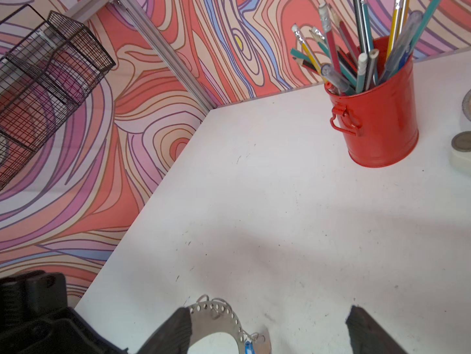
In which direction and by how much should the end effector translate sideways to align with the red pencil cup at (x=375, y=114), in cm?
Right: 12.3 centimetres.
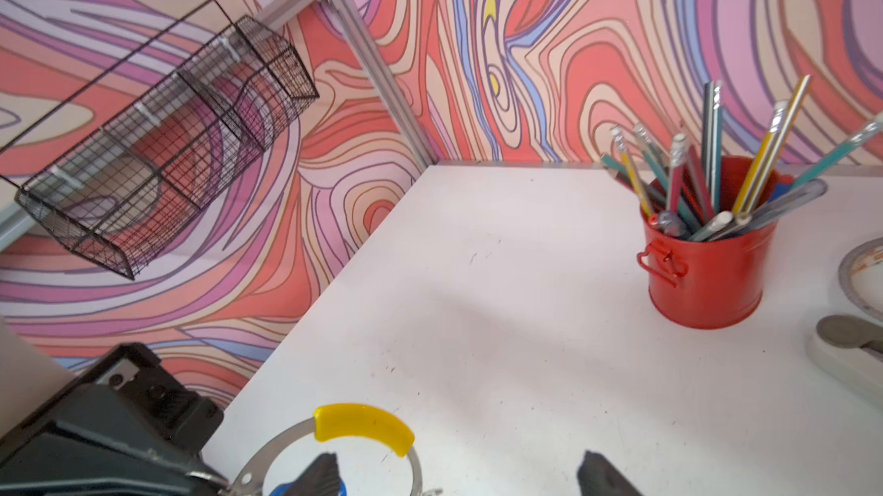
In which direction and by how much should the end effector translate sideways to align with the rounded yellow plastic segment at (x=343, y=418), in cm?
Left: 5.9 centimetres.
